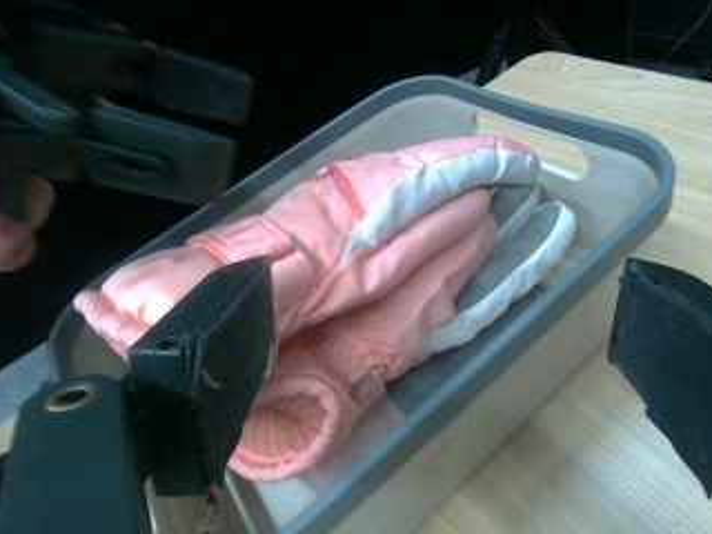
[request] What is the distance between the camera and the spot at (285, 439)? Reply in plain English.
[reply] Estimated at 18.1 centimeters.
[request] What is the distance between the camera and the spot at (290, 383)? Reply in plain English.
[reply] Estimated at 17.7 centimeters.
[request] What is the distance between the camera and the spot at (65, 250)? Reply in plain English.
[reply] Estimated at 111.1 centimeters.
